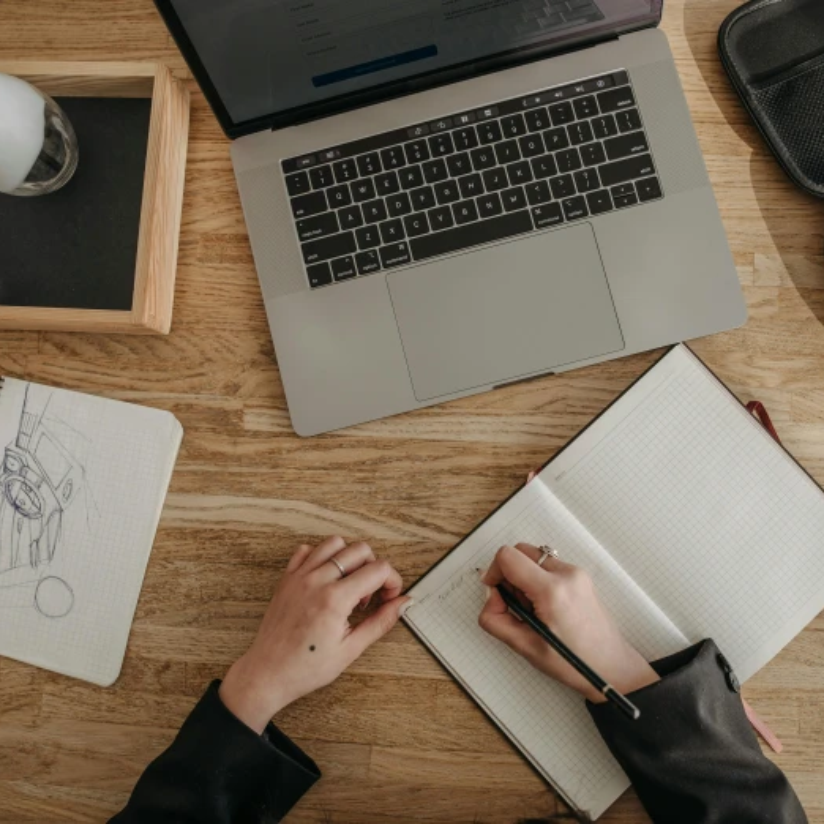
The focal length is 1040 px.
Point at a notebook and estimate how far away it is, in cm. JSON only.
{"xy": [646, 559], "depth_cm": 78.6}
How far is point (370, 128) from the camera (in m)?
0.801
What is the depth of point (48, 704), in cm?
79.6
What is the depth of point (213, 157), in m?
0.831
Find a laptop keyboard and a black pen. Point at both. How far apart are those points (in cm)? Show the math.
Laptop keyboard: at (471, 179), depth: about 79.6 cm
Black pen: at (569, 655), depth: about 72.4 cm
Offset across the image: about 35.4 cm
Depth offset = 79.6 - 72.4 = 7.2 cm
Distance = sqrt(offset across the image^2 + depth offset^2) = sqrt(35.4^2 + 7.2^2) = 36.1 cm
